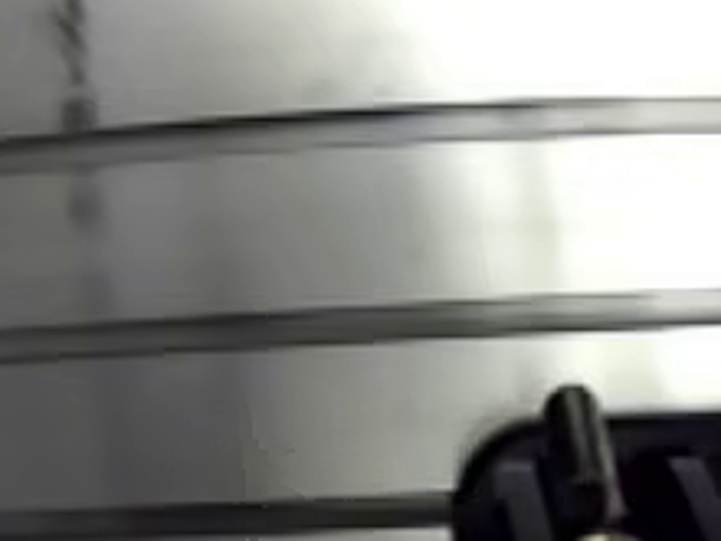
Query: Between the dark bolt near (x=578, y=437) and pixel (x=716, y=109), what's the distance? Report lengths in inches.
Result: 6.0 inches
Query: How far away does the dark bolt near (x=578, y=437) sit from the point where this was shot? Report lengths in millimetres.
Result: 196 millimetres
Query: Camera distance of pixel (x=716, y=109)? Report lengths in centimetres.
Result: 31.7 centimetres
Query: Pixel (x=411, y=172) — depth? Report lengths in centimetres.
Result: 31.6 centimetres
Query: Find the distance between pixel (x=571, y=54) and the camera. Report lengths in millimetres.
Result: 311 millimetres
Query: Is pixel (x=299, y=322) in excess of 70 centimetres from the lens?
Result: no
